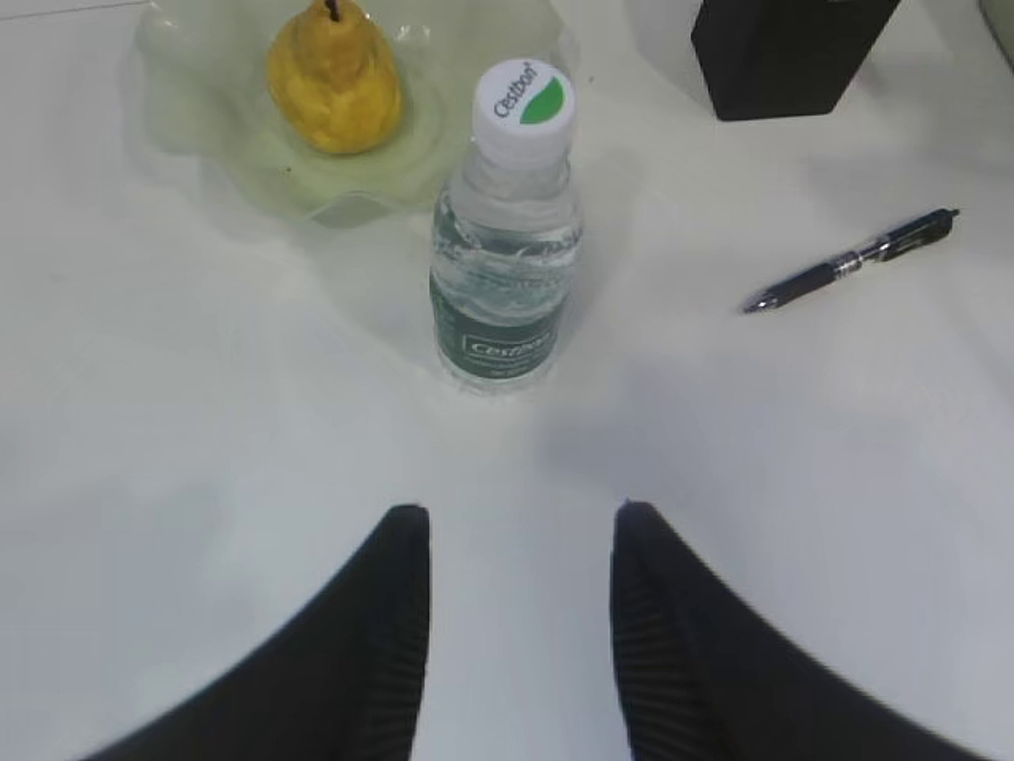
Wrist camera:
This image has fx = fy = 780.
Q: Can the hand, opened 2 cm, get around the bottle near 504,256? Reply YES or NO.
A: NO.
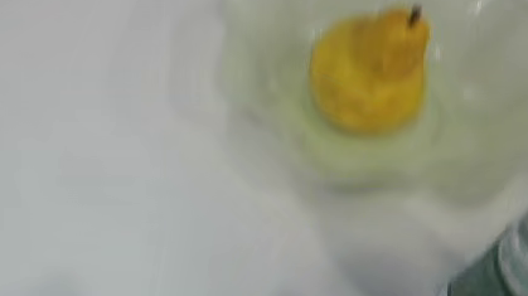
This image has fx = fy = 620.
Q: Can the hand, opened 16 cm, get around the pear near 369,71? Reply YES or NO.
A: YES.
